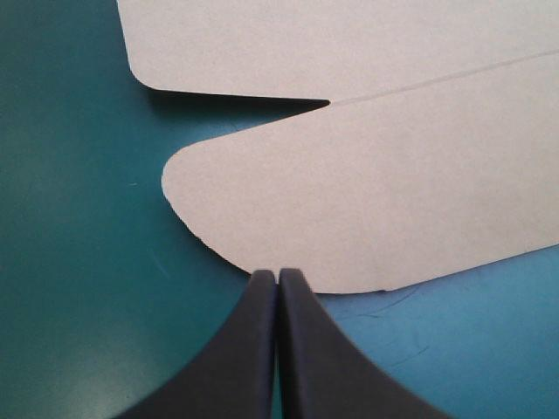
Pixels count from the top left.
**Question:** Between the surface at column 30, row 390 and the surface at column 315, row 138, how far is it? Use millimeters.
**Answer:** 181

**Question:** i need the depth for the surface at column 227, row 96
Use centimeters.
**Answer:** 24.0

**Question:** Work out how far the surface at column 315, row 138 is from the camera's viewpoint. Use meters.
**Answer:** 0.229

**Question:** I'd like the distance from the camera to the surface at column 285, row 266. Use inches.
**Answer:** 8.2

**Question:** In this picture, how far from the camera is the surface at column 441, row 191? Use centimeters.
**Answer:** 22.1

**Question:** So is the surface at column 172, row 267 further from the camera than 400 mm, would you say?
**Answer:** No.

